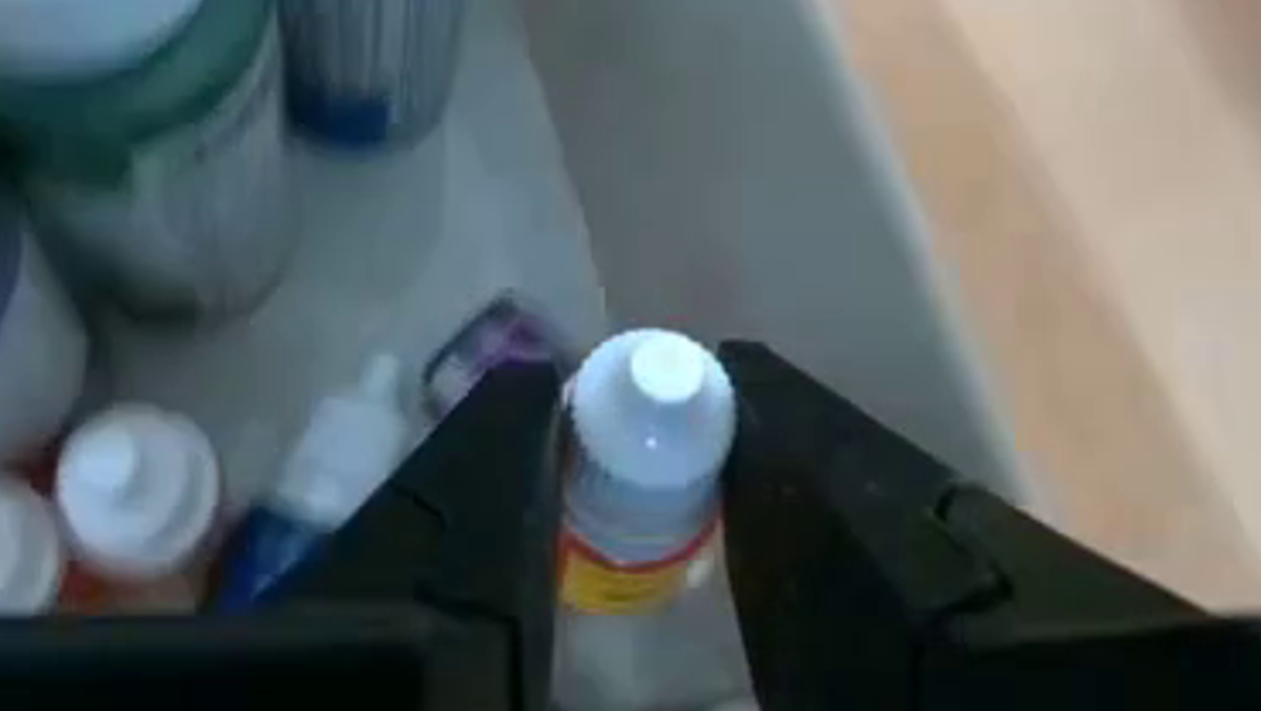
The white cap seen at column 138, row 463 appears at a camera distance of 11.8 centimeters.
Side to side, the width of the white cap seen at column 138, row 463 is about 1.7 centimeters.
